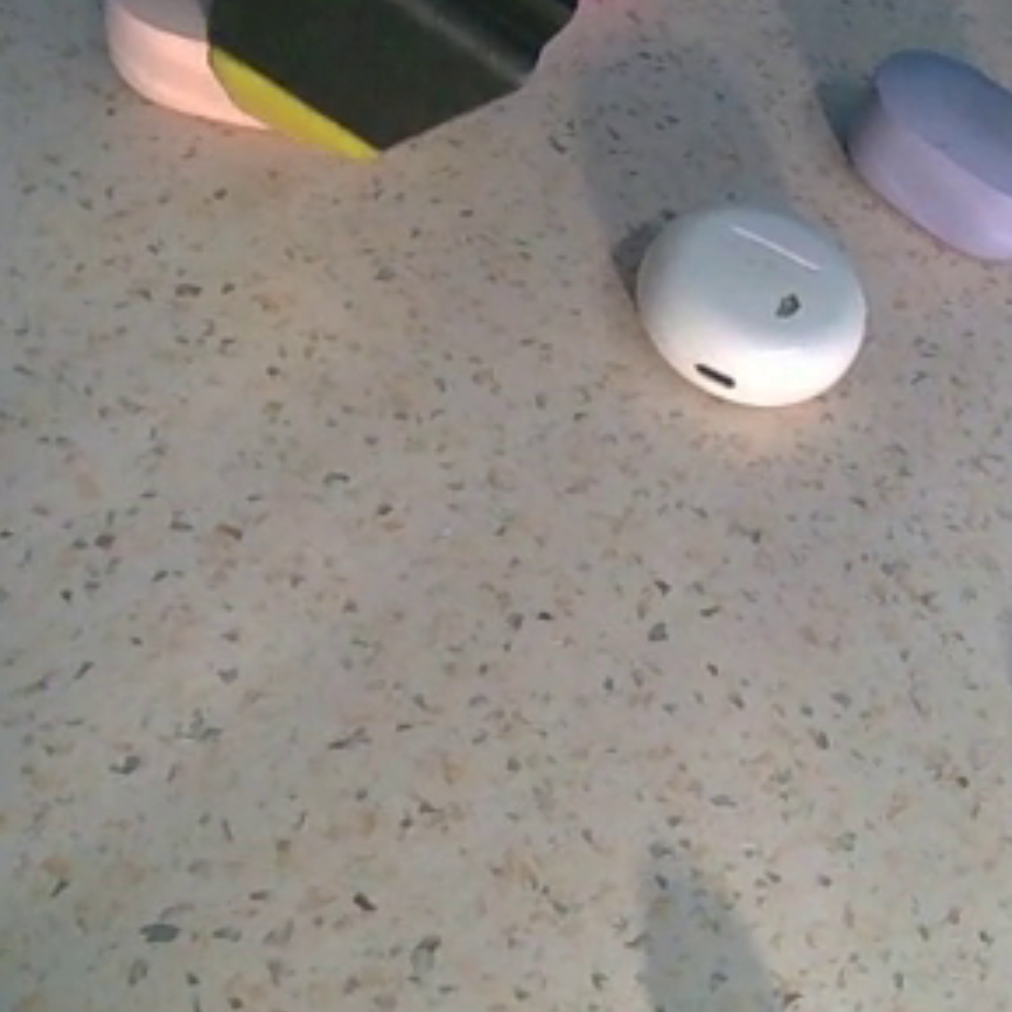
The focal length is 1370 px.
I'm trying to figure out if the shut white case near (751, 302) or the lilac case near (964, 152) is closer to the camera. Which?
The shut white case

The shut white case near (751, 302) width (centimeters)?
4.9 cm

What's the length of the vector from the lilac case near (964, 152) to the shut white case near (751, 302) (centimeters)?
8.1 cm

